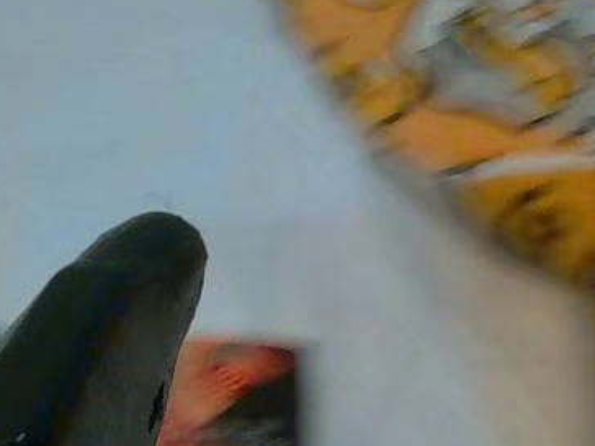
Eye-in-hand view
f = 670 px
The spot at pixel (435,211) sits 13.3in from the camera.
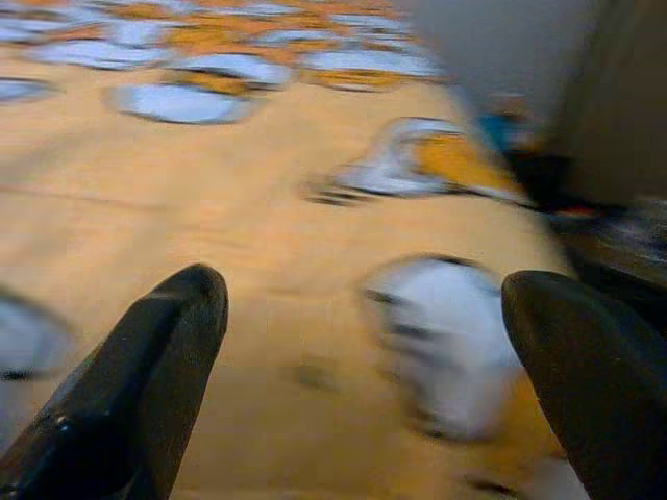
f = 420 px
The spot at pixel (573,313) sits 3.1in from the camera.
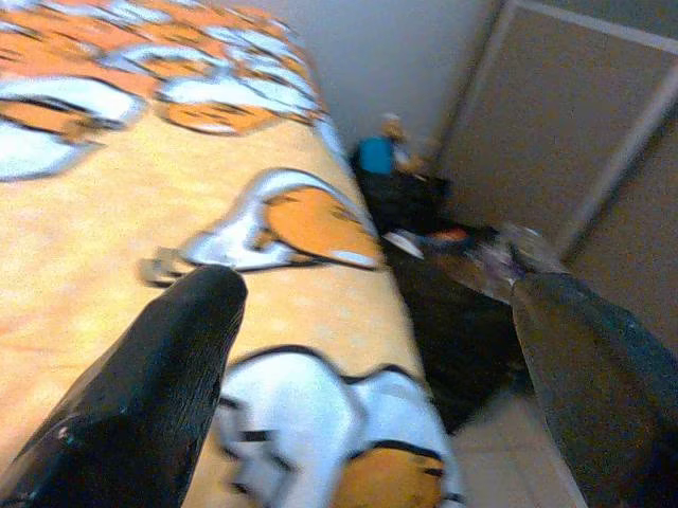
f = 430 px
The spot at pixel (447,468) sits 12.6in from the camera.
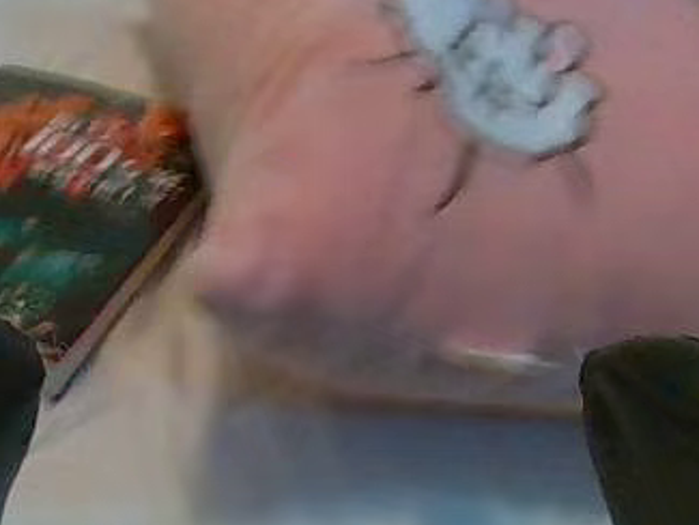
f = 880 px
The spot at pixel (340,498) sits 11.5in from the camera.
